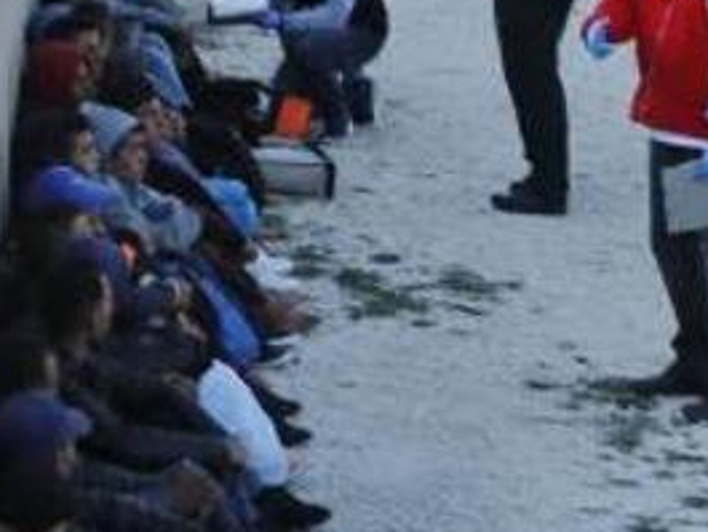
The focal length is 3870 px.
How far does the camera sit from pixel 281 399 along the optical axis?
11.3 m

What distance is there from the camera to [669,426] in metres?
11.7

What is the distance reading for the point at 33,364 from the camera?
8.16m

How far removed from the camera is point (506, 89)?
15950mm

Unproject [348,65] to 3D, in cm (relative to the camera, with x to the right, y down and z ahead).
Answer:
(-2, -77, 1490)

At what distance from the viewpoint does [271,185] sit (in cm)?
1419

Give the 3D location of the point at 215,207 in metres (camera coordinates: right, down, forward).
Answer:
(-0.43, -0.18, 12.00)

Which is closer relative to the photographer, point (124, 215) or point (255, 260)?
point (124, 215)

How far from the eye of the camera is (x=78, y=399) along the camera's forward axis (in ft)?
28.4

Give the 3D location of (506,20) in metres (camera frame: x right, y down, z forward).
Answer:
(0.55, -0.89, 13.96)

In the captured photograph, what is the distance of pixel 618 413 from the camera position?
11.8 metres

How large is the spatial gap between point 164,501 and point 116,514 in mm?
410

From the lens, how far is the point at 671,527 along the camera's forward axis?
10.7 meters

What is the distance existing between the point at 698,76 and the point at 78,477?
3.75 metres

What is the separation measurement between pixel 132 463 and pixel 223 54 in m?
7.60

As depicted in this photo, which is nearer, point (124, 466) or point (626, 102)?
point (124, 466)

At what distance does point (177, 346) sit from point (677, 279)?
240 cm

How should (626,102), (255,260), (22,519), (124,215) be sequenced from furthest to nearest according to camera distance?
1. (626,102)
2. (255,260)
3. (124,215)
4. (22,519)

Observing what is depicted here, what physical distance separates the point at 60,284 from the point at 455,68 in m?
7.94

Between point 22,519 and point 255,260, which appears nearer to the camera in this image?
point 22,519

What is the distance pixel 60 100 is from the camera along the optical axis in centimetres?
1095

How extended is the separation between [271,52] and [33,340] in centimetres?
819

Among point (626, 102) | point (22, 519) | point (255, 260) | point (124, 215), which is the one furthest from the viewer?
point (626, 102)
